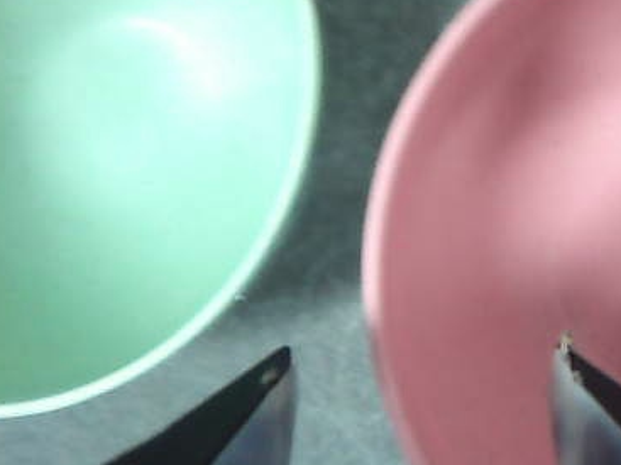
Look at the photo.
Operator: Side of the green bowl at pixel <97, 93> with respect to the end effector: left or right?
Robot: left
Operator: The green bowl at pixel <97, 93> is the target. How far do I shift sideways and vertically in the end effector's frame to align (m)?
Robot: left: 0.102 metres, up: 0.023 metres
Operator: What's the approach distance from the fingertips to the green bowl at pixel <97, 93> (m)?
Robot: 0.122 metres
